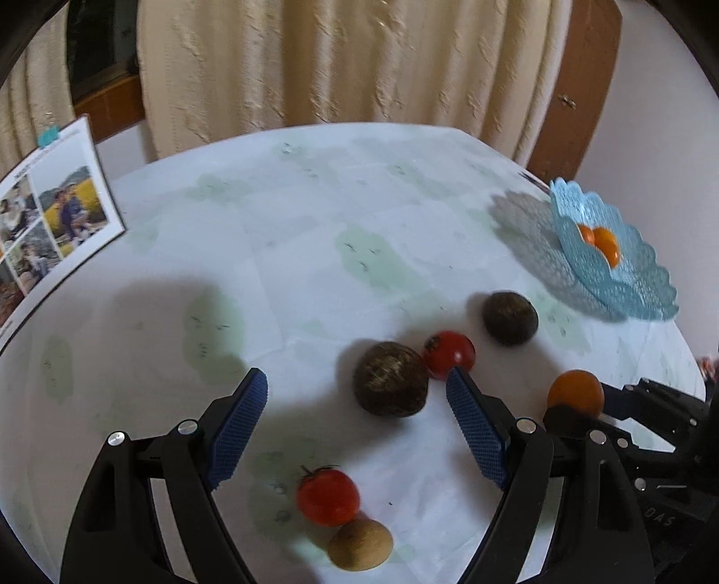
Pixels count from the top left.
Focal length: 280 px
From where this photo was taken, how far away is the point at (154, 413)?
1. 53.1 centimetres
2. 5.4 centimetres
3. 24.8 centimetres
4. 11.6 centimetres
4
